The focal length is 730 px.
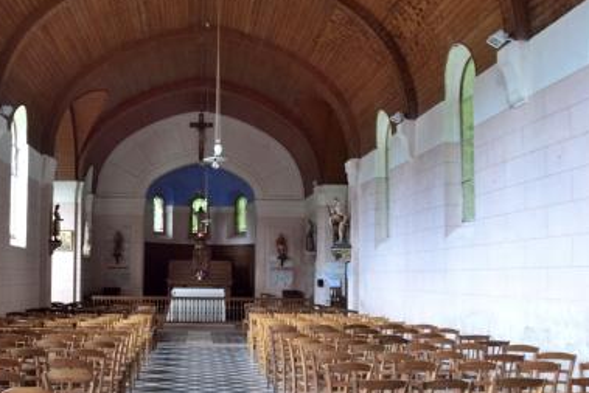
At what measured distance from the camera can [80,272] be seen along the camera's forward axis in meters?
23.8

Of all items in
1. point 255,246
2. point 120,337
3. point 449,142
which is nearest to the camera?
point 120,337

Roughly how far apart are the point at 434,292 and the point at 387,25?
17.3ft

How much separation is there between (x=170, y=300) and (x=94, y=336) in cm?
1377

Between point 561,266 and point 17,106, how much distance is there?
1140cm

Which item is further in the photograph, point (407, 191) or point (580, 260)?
point (407, 191)

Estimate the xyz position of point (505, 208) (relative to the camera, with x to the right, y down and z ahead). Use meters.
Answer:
(3.03, 0.19, 10.93)

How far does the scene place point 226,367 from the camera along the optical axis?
1325cm

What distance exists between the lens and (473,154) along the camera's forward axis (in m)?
13.0

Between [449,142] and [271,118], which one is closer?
[449,142]

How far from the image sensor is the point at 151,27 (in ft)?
58.5

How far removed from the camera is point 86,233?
2569 cm

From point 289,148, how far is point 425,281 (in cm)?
1462

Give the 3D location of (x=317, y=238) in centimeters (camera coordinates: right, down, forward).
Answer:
(79, 146, 2565)

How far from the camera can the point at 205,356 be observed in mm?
14855

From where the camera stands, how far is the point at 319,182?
996 inches

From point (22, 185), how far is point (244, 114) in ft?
38.9

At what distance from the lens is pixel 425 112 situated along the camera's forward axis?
48.7 feet

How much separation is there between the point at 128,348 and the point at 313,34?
10.2 m

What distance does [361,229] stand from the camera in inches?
755

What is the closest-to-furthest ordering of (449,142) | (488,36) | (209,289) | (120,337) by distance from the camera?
(120,337) < (488,36) < (449,142) < (209,289)

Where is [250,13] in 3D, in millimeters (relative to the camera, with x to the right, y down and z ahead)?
(-1043, -4336, 17512)

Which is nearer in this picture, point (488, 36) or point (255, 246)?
point (488, 36)
